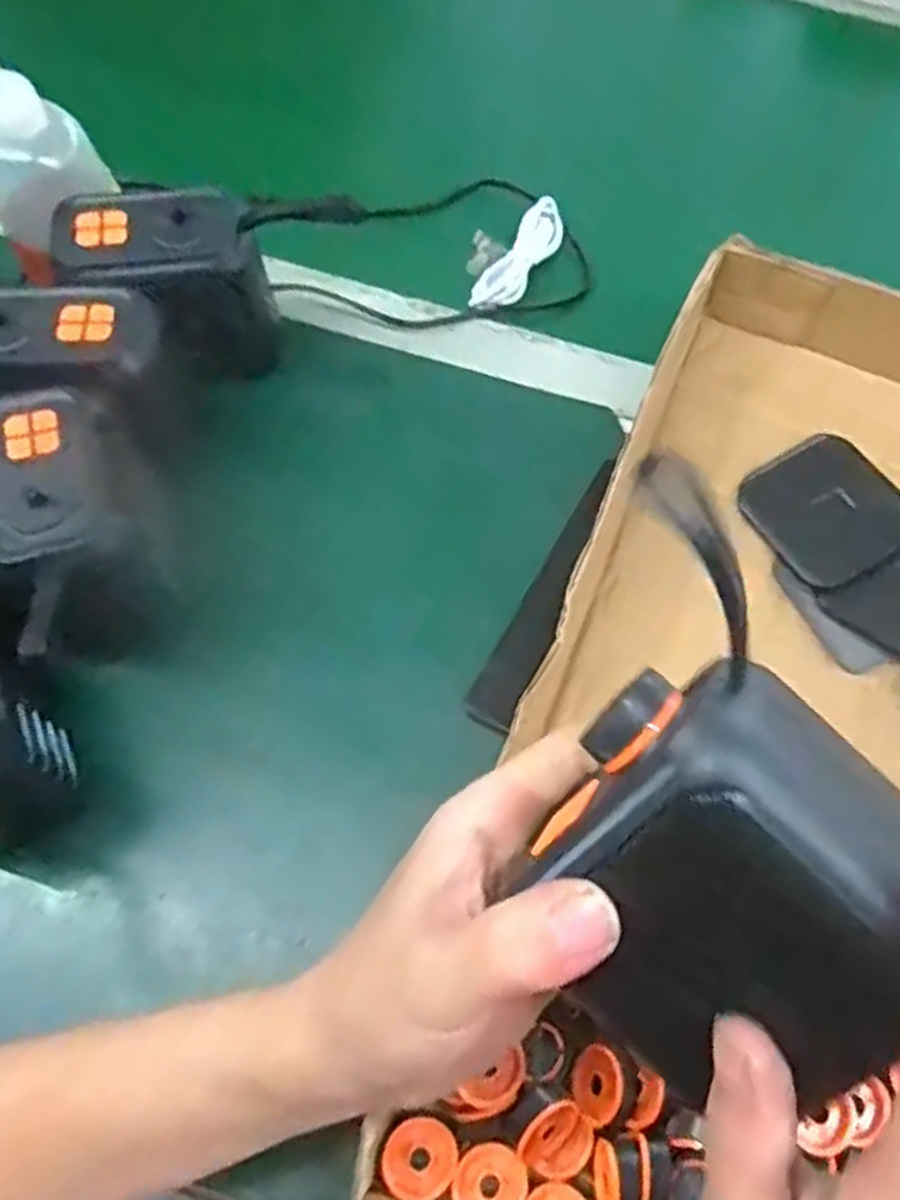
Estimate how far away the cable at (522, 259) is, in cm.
54.2
